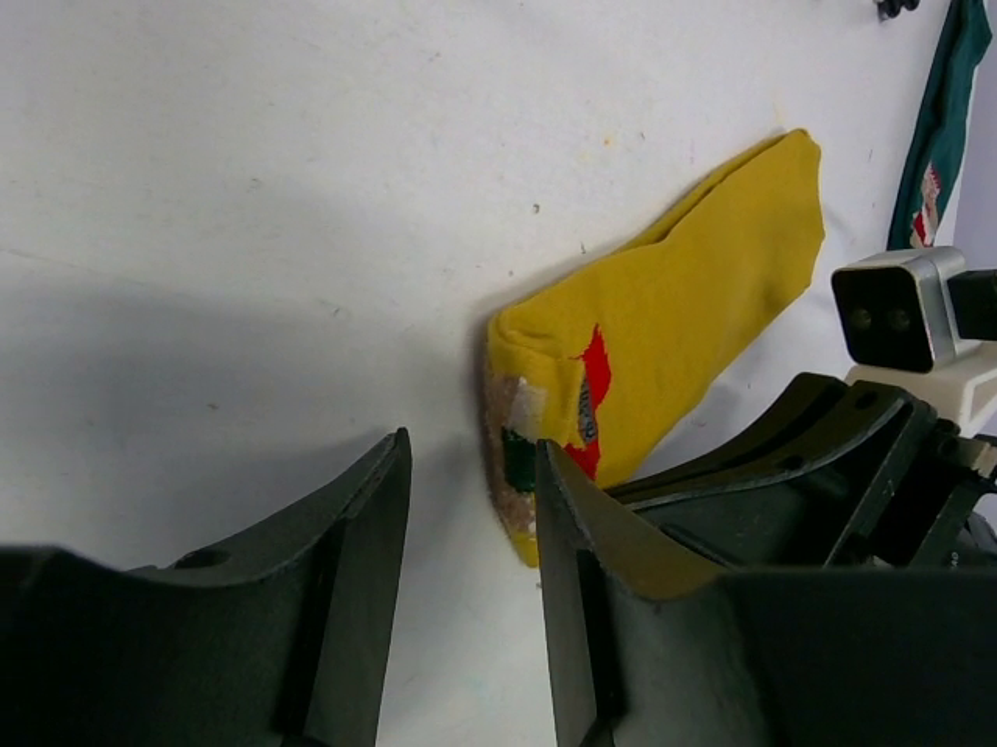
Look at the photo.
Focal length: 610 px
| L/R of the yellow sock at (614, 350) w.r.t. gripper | right |
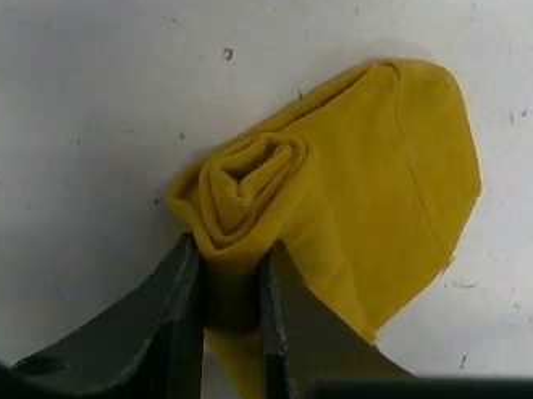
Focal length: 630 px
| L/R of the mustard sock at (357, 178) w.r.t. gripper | right |
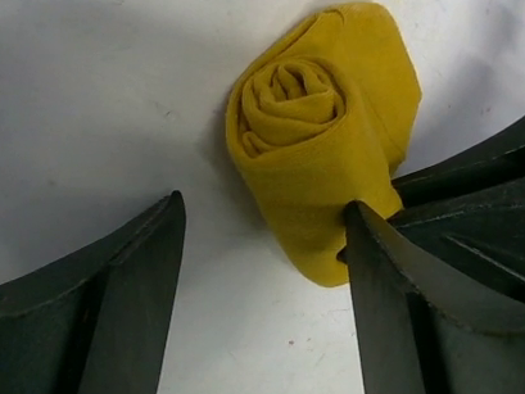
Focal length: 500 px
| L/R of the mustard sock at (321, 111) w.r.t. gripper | right |
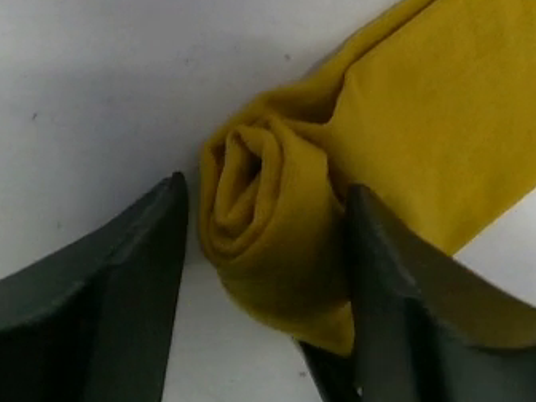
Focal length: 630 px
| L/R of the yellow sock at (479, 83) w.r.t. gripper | right |
